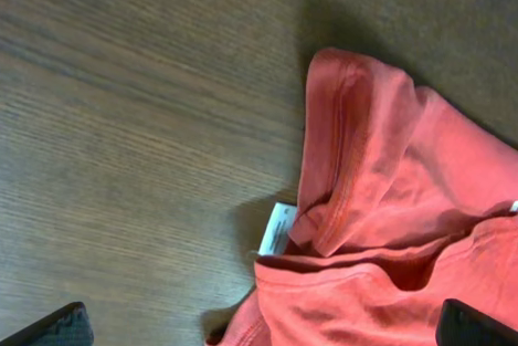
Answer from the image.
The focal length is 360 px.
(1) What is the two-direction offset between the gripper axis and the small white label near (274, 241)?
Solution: Right 0.4 cm, down 4.3 cm
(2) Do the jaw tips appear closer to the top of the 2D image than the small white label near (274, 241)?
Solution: No
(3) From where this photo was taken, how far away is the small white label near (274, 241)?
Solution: Approx. 20.6 cm
